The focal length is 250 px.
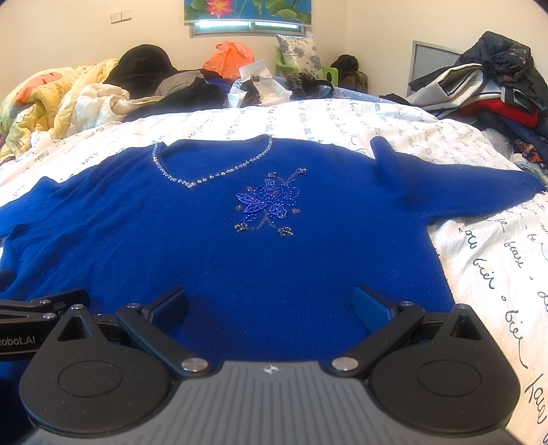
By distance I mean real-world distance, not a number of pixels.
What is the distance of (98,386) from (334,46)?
120.56 inches

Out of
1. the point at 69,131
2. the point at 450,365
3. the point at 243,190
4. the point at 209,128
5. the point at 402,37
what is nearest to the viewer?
the point at 450,365

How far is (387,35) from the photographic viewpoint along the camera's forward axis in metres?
1.767

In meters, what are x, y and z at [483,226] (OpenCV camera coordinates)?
(0.219, -0.003, 0.197)

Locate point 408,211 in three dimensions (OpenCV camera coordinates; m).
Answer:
(0.123, -0.016, 0.206)

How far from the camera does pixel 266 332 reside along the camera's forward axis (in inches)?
5.01

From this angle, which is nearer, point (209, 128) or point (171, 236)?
point (171, 236)

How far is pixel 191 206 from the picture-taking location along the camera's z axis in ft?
0.743

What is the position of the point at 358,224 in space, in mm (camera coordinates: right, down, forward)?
(69, -4, 197)

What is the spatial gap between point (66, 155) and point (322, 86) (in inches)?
34.35

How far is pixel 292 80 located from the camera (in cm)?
81.7

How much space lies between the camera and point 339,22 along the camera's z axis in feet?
6.698

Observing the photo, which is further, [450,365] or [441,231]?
[441,231]

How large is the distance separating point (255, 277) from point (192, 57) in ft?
7.387

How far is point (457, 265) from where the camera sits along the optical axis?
166mm

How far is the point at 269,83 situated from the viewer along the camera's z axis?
0.695m

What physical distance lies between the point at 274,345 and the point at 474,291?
15.4cm

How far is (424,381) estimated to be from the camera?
4.4cm

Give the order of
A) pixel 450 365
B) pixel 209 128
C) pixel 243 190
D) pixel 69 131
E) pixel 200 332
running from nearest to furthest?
pixel 450 365
pixel 200 332
pixel 243 190
pixel 209 128
pixel 69 131

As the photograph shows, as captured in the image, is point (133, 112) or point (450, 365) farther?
point (133, 112)

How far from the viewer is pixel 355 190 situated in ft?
0.797

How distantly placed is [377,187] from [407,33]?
2456mm

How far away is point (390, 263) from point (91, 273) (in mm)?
216
